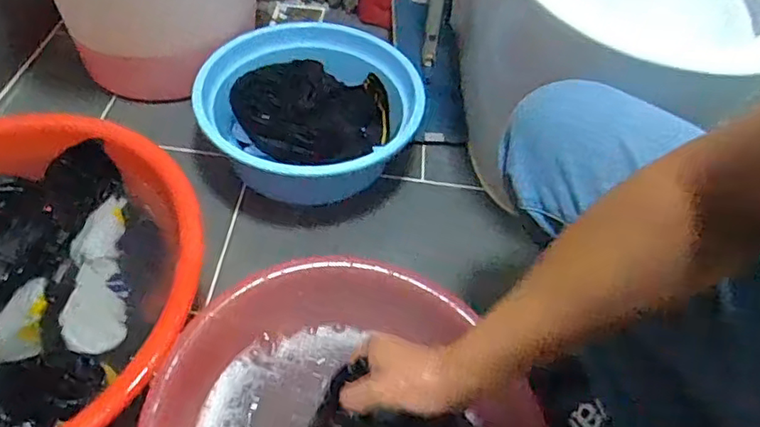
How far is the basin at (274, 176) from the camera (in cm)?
95.8
